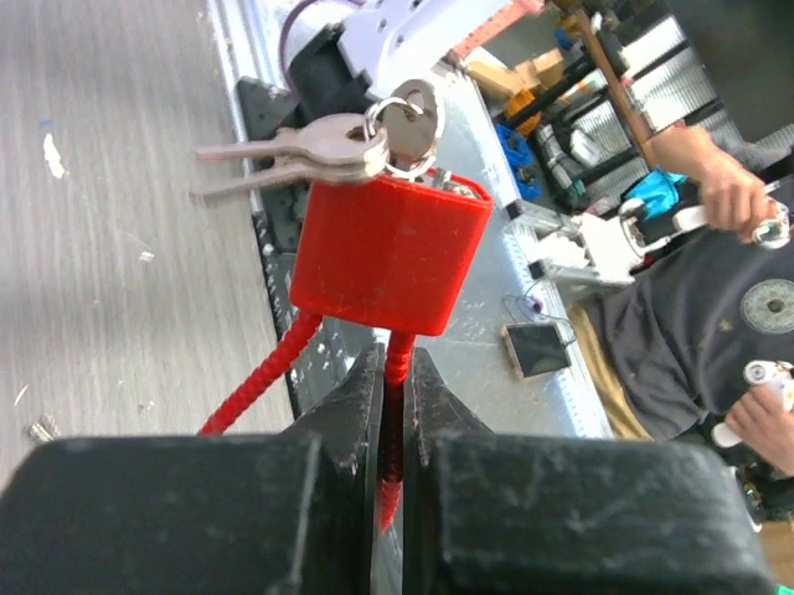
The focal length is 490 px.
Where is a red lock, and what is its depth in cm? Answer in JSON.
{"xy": [387, 248], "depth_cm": 8.9}
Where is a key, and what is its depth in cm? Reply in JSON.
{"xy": [331, 141], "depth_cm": 8.1}
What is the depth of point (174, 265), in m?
0.371
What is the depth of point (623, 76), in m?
2.857
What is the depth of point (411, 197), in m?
0.084
